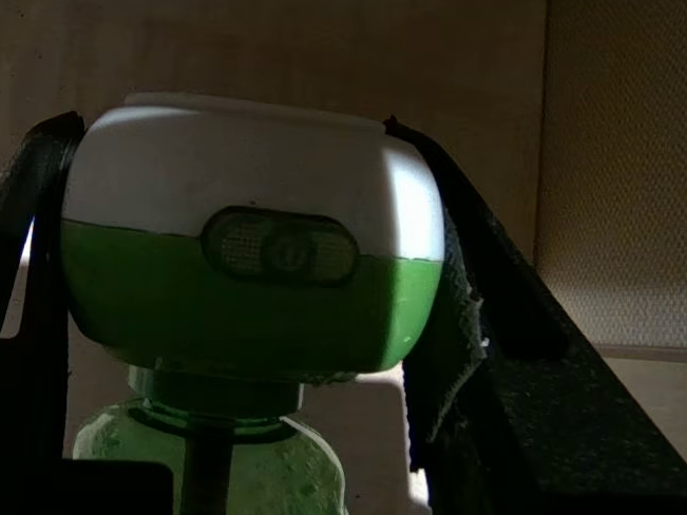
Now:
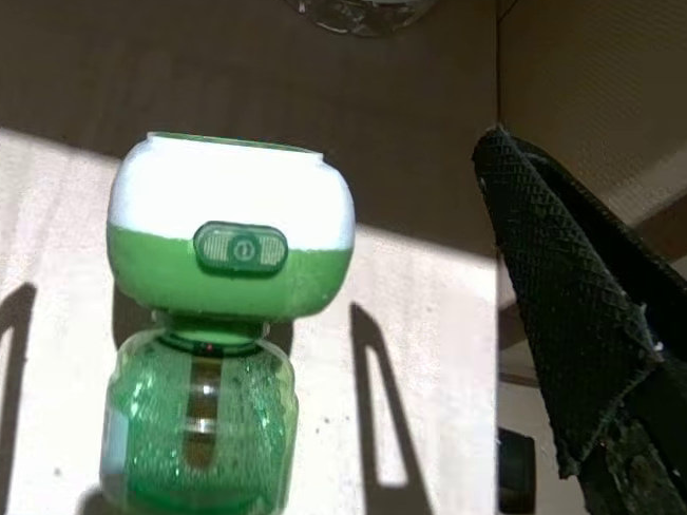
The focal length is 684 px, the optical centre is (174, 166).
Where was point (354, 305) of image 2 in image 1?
hidden
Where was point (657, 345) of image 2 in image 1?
on the gripper
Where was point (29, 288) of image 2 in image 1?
out of view
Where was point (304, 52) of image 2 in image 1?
[305, 9]
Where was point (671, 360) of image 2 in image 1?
on the gripper
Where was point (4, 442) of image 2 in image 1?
out of view
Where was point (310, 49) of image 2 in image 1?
[313, 4]
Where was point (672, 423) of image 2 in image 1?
on the gripper
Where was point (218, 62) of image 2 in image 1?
[195, 35]
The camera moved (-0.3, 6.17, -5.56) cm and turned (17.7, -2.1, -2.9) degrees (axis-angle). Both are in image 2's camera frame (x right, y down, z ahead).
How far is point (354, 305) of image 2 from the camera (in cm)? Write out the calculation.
Match in image 1: hidden, so can't triangulate
Estimated depth: about 20.6 cm
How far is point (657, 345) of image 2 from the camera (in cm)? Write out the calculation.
Match in image 1: it moves with the camera, so can't triangulate
Estimated depth: about 7.4 cm
